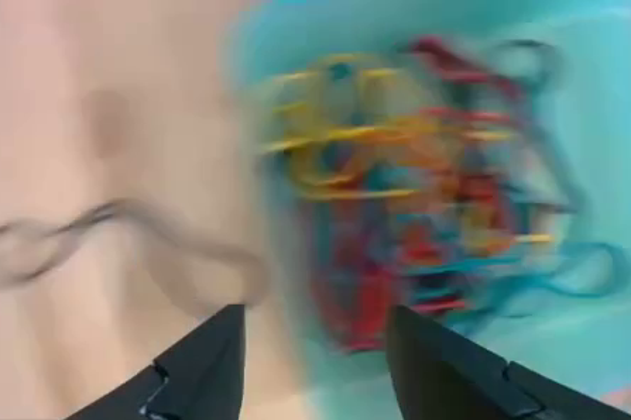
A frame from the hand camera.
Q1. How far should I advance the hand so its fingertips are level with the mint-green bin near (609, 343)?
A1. Approximately 13.3 cm.

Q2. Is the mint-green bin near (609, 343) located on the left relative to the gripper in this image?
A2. No.

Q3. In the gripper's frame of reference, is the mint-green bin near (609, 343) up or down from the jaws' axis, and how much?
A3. Down 8.7 cm.

